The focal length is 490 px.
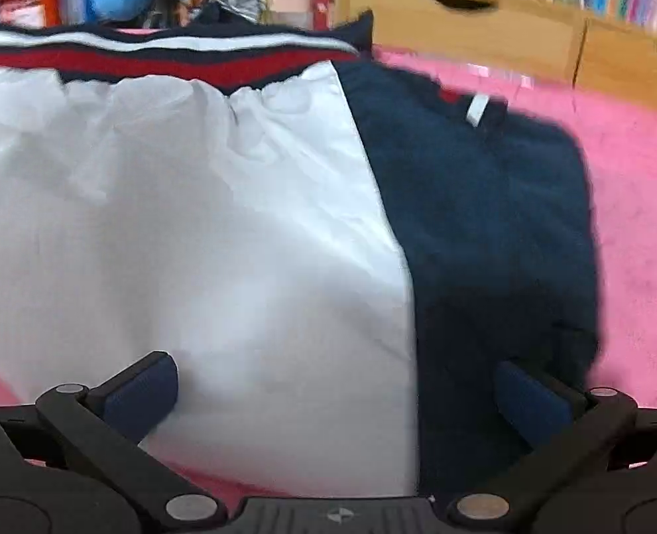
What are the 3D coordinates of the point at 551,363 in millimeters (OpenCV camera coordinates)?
(68, 30, 140)

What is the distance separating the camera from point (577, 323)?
14.5 cm

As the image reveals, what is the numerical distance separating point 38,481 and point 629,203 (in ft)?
1.011

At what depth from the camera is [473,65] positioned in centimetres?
44.1

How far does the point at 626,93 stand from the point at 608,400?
443mm

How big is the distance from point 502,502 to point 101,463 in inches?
2.22

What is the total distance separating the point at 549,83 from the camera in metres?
0.426

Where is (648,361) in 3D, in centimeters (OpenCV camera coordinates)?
(12.4, 3.8, 16.3)

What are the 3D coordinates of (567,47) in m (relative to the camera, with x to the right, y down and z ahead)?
(0.228, -0.208, 0.404)

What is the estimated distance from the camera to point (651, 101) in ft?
1.302

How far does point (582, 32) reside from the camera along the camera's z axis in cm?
39.1

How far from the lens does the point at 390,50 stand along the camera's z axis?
1.507 ft

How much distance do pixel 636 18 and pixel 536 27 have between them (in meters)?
0.115

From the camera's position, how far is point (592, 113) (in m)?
0.378

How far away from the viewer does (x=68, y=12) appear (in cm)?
50.4

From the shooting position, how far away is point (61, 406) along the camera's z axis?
0.079 meters

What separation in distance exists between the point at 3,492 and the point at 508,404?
0.357 ft

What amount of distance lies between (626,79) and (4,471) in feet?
1.710
